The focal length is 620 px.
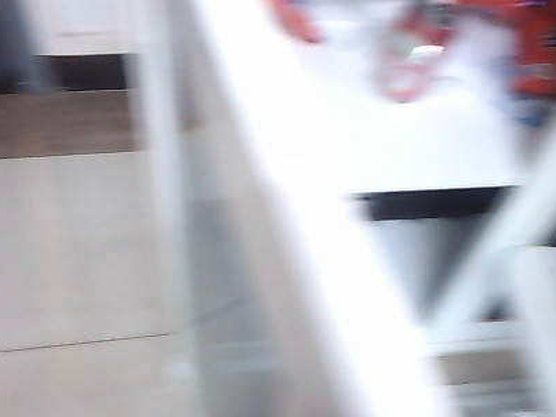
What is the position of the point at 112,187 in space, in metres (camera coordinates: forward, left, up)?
(1.244, 0.330, 0.043)

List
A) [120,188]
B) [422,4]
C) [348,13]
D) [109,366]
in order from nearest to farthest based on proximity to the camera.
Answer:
[422,4] < [348,13] < [109,366] < [120,188]

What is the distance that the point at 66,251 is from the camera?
45.36 inches

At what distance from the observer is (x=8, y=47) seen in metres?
1.268

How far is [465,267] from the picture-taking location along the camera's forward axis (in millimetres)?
848

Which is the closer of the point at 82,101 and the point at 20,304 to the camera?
the point at 20,304

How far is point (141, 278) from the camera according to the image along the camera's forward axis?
1.131 m

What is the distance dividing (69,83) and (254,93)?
1.293 m

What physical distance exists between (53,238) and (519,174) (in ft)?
2.745

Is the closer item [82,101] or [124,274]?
[124,274]

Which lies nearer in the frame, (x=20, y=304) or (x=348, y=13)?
(x=348, y=13)

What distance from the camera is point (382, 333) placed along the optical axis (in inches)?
5.36

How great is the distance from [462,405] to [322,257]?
38.38 inches

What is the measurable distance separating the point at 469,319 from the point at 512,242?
0.747ft

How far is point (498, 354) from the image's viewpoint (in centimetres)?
107.6

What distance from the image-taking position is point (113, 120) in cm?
134.6

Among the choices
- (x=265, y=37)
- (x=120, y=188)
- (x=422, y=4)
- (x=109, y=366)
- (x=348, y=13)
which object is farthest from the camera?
(x=120, y=188)

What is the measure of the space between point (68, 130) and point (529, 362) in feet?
3.312

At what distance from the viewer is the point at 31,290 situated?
1102 millimetres

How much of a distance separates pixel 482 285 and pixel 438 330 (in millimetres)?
151

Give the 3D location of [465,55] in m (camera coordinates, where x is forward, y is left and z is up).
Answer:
(0.753, -0.225, 0.183)

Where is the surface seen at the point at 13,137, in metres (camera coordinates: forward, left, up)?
(1.299, 0.550, 0.148)

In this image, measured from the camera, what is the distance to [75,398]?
39.37 inches
